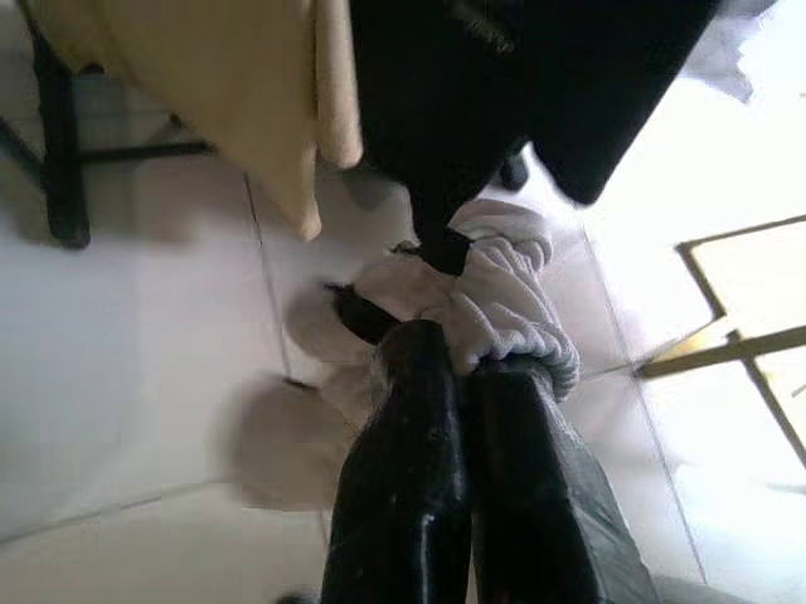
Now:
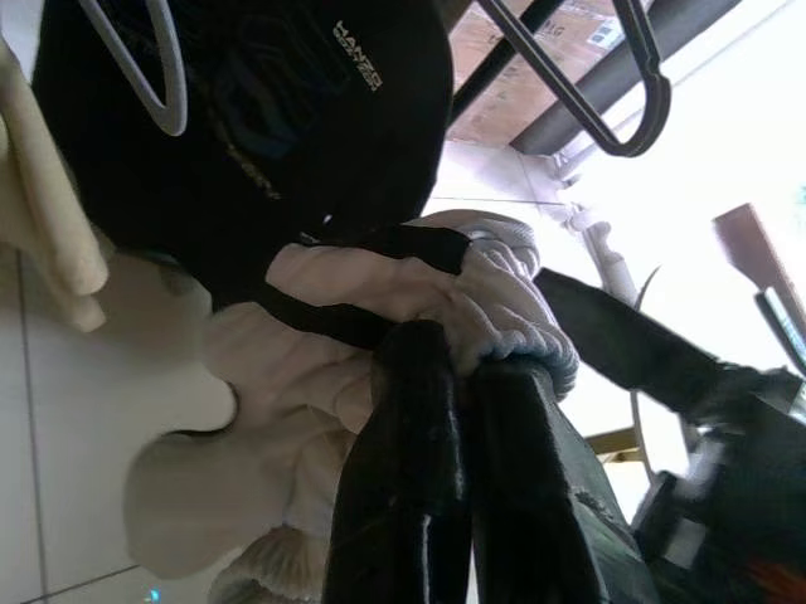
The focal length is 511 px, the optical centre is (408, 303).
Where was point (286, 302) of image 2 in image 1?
moved
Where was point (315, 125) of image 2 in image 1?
out of view
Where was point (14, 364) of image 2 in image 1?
[261, 260]
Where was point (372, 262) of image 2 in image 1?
moved
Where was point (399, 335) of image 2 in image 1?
on the gripper
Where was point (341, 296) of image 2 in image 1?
moved
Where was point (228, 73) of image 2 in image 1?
out of view
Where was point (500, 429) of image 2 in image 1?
on the gripper
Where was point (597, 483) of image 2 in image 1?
on the gripper
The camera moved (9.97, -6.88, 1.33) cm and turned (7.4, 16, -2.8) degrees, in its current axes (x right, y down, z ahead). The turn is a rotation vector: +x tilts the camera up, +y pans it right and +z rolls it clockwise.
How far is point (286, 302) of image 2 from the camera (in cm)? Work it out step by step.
Match in image 1: it moved, so can't triangulate
Depth by eye ≈ 12.3 cm
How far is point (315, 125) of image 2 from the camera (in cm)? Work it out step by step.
Match in image 1: out of view, so can't triangulate
Depth by eye ≈ 38.3 cm
